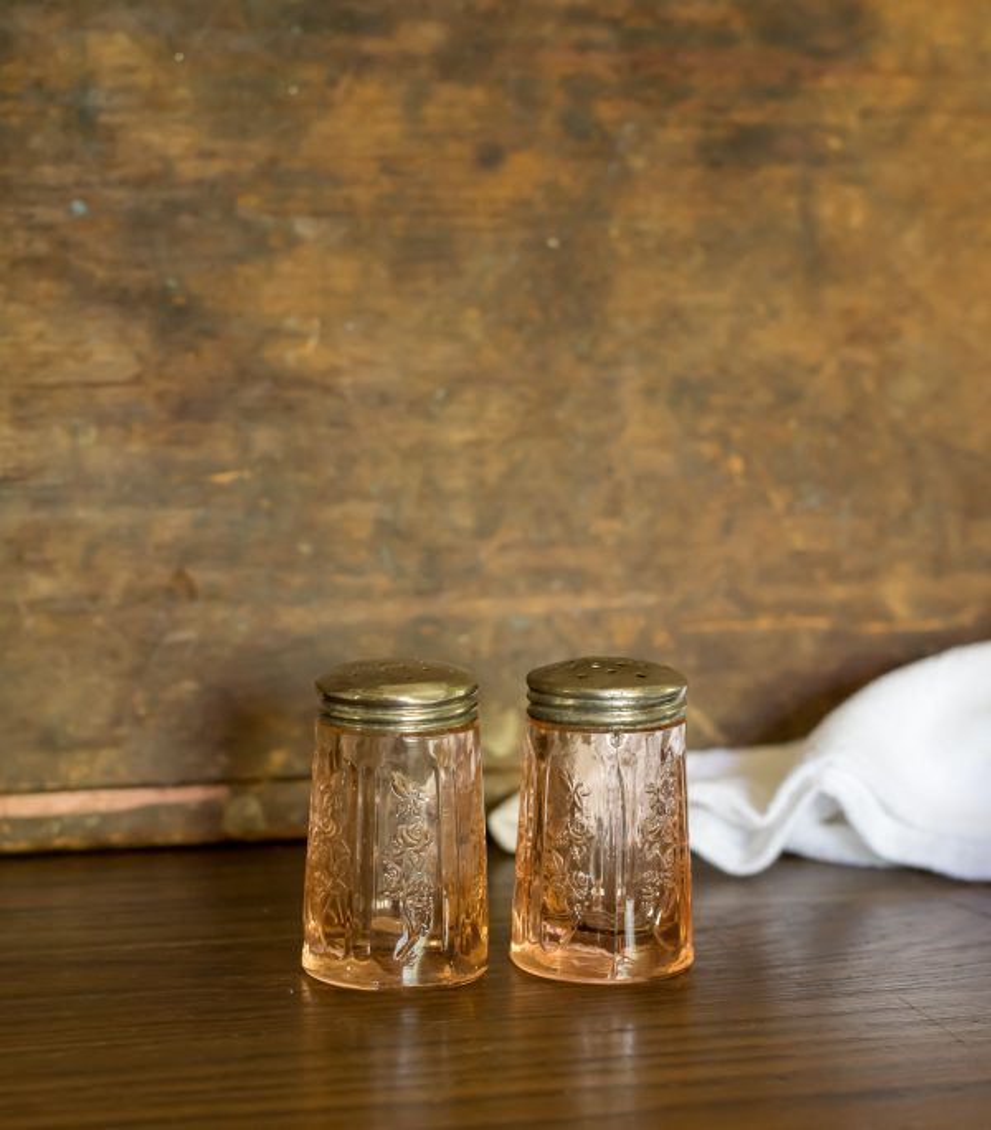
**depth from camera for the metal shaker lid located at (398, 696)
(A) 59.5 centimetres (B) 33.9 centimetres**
(A) 59.5 centimetres

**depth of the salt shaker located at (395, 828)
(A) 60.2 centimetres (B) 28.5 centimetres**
(A) 60.2 centimetres

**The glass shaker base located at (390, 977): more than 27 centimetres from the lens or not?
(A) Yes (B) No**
(A) Yes

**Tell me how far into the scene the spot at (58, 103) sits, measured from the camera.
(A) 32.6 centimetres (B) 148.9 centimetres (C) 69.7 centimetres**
(C) 69.7 centimetres

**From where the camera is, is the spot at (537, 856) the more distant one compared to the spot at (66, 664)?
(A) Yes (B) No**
(B) No

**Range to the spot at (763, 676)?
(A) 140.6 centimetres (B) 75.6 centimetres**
(B) 75.6 centimetres

